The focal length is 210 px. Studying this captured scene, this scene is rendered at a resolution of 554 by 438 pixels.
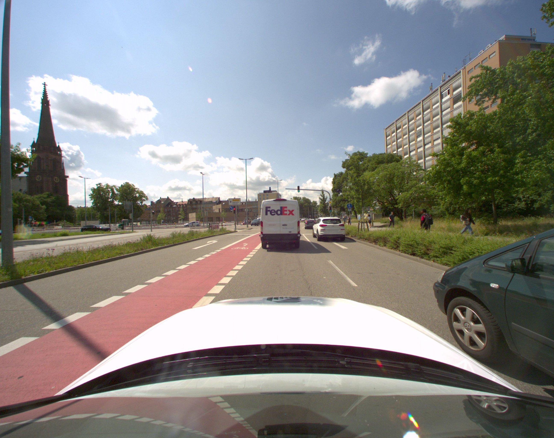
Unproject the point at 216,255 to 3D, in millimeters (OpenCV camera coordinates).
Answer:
(-2751, 1595, 8909)

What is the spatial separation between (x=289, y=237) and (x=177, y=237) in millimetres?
8278

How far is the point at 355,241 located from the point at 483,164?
8.48m

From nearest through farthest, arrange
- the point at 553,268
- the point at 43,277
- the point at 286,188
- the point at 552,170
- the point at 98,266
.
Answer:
1. the point at 553,268
2. the point at 43,277
3. the point at 98,266
4. the point at 552,170
5. the point at 286,188

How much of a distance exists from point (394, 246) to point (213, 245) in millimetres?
9531

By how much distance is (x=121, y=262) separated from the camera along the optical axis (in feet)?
25.2

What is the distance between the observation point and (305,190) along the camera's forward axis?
2829 centimetres

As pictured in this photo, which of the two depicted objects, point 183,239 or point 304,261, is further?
point 183,239

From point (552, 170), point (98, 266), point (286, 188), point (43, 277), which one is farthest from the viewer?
point (286, 188)

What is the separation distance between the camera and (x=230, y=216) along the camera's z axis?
7732 centimetres

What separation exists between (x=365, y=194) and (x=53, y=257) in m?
15.9

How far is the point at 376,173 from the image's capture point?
2625 cm

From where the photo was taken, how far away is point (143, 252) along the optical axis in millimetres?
9490

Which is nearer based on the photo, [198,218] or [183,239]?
[183,239]

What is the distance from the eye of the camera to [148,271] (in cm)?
626

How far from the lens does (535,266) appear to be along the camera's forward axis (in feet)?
5.49

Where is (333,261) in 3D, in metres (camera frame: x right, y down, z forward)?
(1.86, 1.54, 7.38)

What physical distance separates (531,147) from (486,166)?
293 centimetres

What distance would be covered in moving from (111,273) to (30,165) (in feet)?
79.8

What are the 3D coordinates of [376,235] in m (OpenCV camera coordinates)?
(5.18, 0.97, 11.27)

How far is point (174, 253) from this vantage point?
9289 millimetres

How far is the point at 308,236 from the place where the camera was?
1849cm

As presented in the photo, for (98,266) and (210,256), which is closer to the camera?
(98,266)
